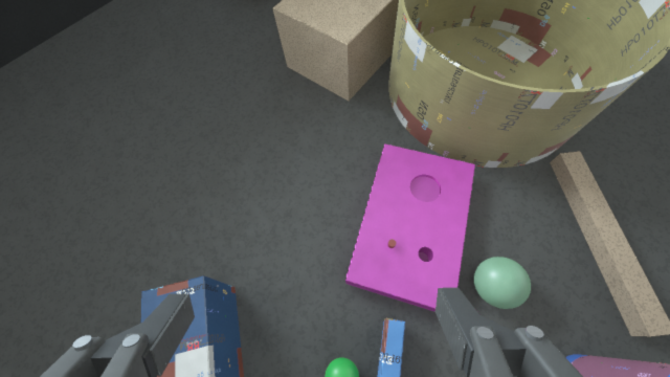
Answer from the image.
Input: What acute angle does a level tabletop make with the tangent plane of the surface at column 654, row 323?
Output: 0°
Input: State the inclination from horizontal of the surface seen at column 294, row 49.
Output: 90°
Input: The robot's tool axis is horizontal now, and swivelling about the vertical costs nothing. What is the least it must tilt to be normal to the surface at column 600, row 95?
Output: 0°
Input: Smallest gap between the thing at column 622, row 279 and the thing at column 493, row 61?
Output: 0.7 cm
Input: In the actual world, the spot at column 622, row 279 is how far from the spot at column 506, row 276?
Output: 11.0 cm
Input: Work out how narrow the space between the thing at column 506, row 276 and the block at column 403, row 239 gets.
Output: 1.4 cm
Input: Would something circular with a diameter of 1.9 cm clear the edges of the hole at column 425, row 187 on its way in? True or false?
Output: true
